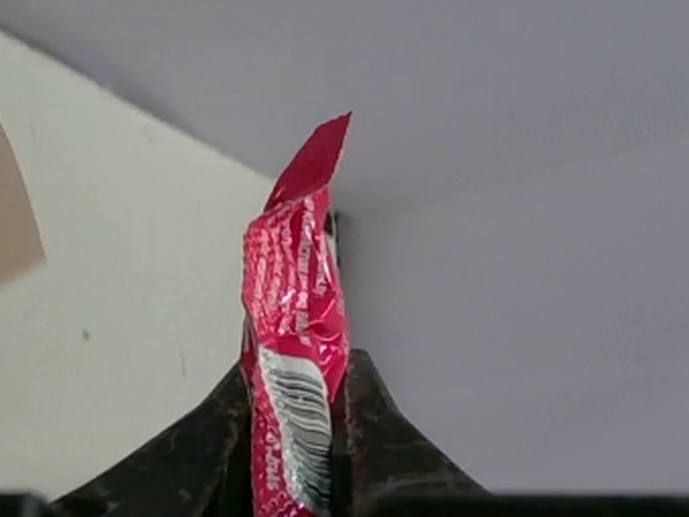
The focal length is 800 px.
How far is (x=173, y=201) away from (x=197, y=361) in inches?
5.94

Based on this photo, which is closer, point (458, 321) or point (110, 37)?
point (110, 37)

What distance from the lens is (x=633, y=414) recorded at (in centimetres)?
81.9

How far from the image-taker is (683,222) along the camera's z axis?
0.836 m

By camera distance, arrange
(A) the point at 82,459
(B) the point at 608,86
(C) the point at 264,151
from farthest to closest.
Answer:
(C) the point at 264,151 > (B) the point at 608,86 > (A) the point at 82,459

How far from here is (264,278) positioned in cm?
10.6

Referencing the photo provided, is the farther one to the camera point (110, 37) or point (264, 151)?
point (264, 151)

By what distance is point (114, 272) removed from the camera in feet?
2.173

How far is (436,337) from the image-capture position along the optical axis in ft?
3.113

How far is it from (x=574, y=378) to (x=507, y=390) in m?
0.076

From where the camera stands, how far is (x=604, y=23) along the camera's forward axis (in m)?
0.652

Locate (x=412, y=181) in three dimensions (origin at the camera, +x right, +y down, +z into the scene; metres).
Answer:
(0.079, -0.089, 0.929)

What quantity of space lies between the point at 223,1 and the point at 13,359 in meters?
0.303

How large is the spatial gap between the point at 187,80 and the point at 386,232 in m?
0.392

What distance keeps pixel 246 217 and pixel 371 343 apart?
9.84 inches

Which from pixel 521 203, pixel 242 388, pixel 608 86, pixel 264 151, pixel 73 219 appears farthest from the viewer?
pixel 521 203

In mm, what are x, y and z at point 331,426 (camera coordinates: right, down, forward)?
(-2, 21, 100)

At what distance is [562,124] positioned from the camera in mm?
813

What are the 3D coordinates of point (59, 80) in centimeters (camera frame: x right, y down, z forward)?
(-23.4, -14.6, 65.3)

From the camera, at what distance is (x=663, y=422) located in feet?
2.638

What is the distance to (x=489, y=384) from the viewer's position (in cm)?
90.4

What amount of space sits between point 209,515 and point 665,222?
0.853 metres

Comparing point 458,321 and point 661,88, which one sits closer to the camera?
point 661,88
